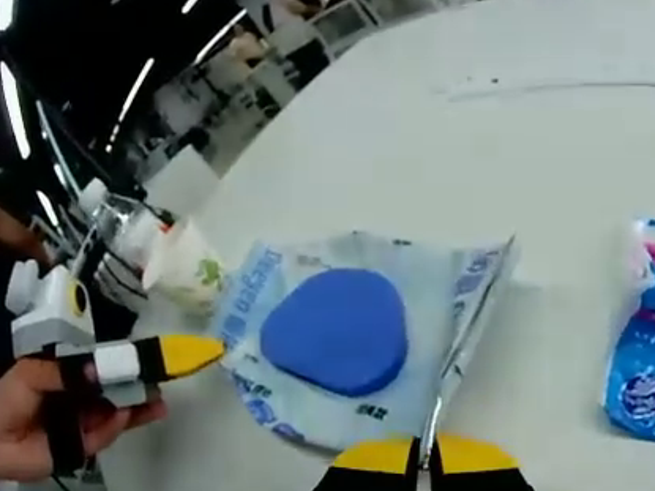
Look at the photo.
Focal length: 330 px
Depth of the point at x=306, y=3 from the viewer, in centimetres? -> 242.5
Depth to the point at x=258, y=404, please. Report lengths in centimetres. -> 18.7
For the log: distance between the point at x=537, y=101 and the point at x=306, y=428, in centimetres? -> 30.6
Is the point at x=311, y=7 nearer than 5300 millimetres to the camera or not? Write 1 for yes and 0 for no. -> 1
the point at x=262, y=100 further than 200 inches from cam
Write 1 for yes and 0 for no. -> 0
